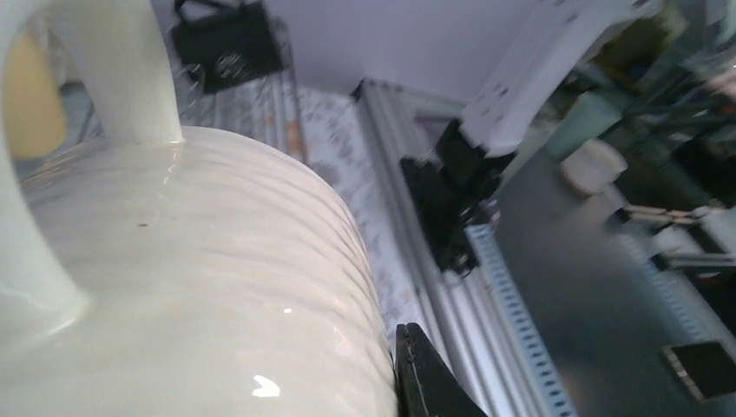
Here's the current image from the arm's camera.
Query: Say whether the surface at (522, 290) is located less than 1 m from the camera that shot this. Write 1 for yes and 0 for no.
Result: 1
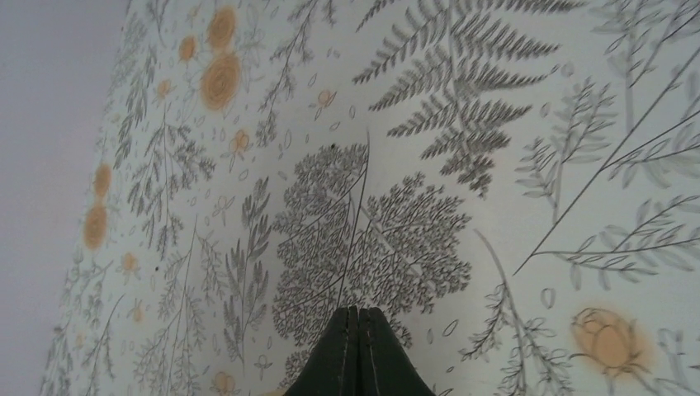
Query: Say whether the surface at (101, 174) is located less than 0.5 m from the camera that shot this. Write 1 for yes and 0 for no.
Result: 1
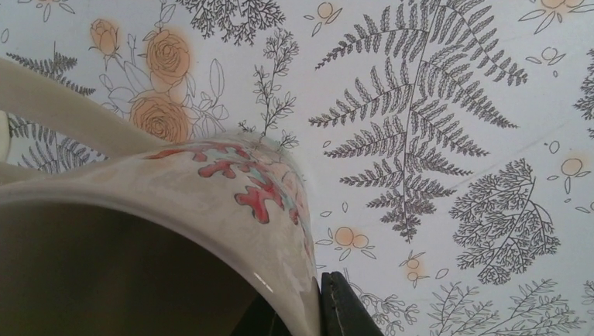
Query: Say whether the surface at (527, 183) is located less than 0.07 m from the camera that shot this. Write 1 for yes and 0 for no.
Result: 0
